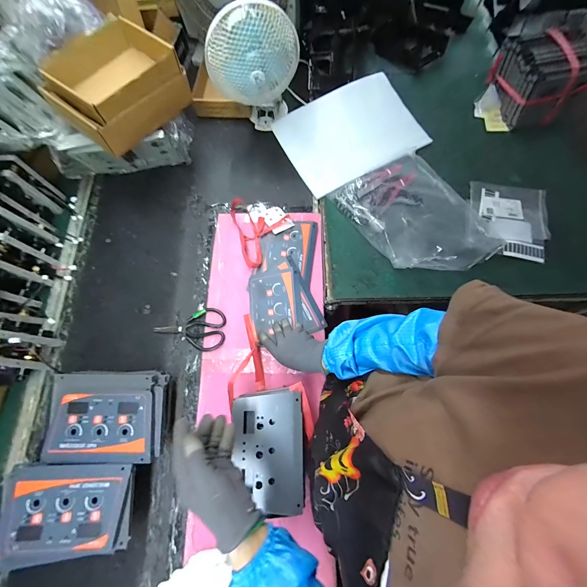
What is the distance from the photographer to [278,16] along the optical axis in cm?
59.0

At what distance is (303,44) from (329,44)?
0.090 metres

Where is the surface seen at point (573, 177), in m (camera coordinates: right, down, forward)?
(0.850, -0.353, 0.834)

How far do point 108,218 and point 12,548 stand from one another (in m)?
0.717

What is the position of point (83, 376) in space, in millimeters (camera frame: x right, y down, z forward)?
(-431, 170, 563)

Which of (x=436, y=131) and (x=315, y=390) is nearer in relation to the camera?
(x=315, y=390)

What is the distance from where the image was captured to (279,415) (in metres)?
0.511

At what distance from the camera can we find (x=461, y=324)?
0.309 m

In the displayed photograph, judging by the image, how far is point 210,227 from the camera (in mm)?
752

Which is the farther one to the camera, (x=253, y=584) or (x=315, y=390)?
(x=315, y=390)

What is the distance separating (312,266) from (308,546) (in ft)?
1.917

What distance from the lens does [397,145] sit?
0.832 meters

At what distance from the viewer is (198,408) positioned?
1.996 feet

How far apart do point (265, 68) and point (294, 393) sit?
29.17 inches

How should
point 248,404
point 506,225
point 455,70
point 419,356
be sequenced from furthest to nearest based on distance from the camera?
point 455,70 > point 506,225 > point 248,404 > point 419,356

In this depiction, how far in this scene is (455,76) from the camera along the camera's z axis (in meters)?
0.975

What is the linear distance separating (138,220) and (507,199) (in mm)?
1044

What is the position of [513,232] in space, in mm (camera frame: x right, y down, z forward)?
(602, -168, 751)

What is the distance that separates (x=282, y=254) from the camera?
2.298 ft

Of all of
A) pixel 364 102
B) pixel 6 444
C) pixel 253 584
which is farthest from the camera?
pixel 364 102

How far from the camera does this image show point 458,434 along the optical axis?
0.224 metres

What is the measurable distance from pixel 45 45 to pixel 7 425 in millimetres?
826

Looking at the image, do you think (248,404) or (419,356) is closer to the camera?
(419,356)
